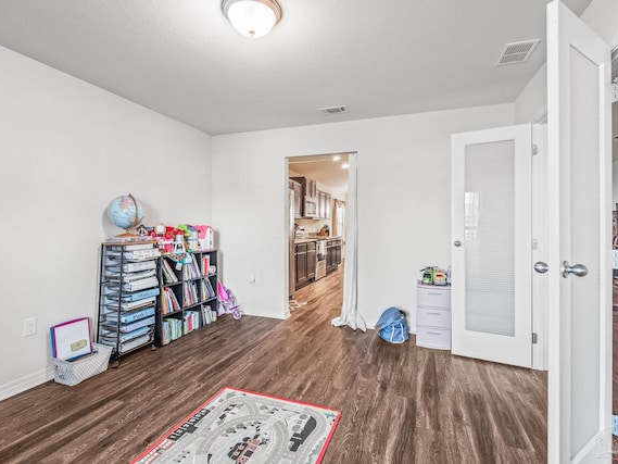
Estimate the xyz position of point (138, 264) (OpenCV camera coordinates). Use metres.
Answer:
(-1.57, 0.30, 2.77)

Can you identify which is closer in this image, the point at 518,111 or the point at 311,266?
the point at 518,111

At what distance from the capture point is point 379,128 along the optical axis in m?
3.59

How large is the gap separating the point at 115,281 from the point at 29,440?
4.20ft

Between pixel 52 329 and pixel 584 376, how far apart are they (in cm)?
339

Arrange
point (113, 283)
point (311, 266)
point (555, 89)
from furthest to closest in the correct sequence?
point (311, 266)
point (113, 283)
point (555, 89)

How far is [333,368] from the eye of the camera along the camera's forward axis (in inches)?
102

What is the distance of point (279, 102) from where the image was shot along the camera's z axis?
10.3 feet

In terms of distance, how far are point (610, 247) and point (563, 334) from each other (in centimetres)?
54

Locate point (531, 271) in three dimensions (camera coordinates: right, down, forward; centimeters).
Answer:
(187, 33, 255)

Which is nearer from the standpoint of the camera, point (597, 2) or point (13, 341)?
point (597, 2)

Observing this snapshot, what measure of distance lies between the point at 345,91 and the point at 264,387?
2.67m

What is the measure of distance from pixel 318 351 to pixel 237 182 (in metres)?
2.53

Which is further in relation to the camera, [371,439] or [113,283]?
[113,283]

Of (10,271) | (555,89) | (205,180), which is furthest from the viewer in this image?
(205,180)

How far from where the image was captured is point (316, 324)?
377cm

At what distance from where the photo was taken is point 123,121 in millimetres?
3055

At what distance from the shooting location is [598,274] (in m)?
1.36

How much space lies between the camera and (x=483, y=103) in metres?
3.17

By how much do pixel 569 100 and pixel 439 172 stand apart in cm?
215

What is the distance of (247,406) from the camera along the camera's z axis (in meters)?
2.01

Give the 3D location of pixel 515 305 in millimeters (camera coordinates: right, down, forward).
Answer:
(1774, 636, 2614)

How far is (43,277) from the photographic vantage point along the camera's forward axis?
2.40 metres
